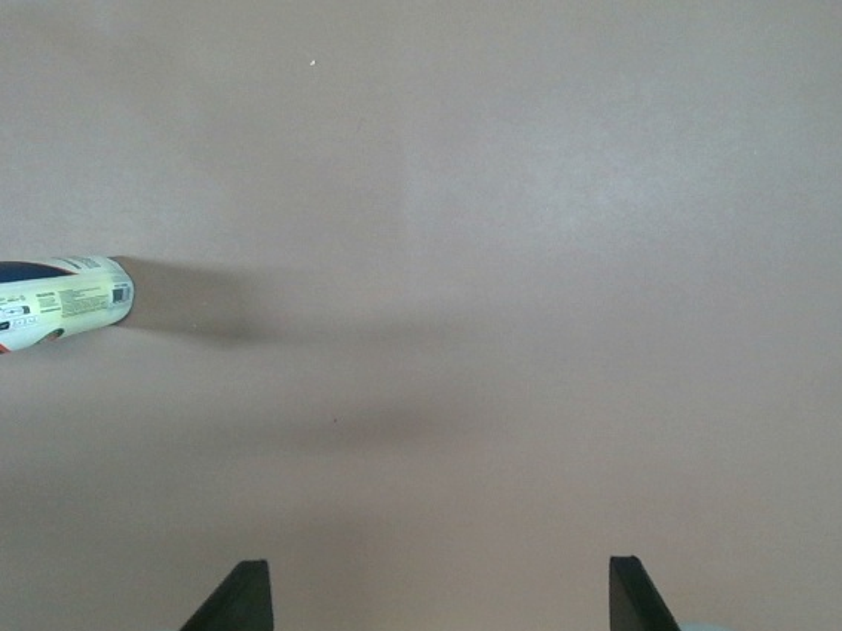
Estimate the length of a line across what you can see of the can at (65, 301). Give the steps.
Physical span ≈ 7.3 cm
Opposite edges: (62, 257), (68, 334)
Span in pixels = √((68 − 62)² + (334 − 257)²) = 77 px
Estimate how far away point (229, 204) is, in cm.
58.9
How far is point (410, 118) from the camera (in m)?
0.569
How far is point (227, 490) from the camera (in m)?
0.648
